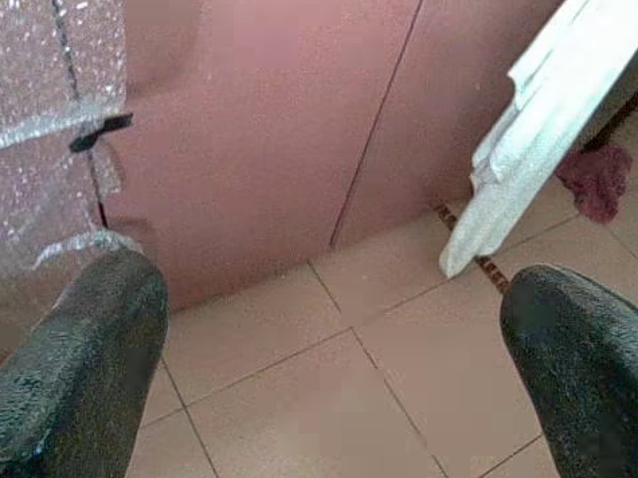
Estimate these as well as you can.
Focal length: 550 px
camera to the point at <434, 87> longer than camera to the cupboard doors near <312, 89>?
Yes

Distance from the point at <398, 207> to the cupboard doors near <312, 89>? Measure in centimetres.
About 40.2 centimetres

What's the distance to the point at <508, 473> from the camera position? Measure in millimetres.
About 805 millimetres

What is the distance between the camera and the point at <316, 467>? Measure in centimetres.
About 76.3 centimetres

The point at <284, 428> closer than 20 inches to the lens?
No

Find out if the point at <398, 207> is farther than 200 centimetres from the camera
No

